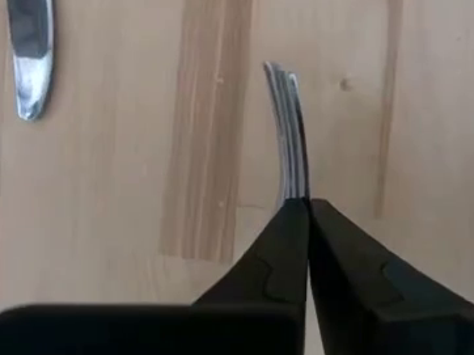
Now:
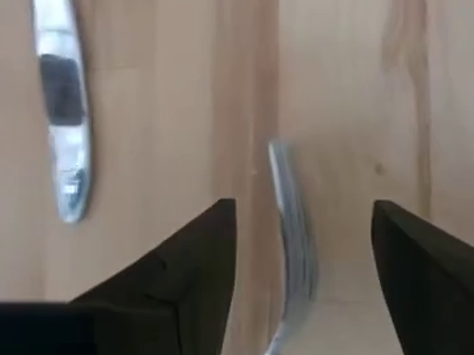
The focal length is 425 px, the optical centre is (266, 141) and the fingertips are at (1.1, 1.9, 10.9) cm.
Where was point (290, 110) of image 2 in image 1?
[262, 27]
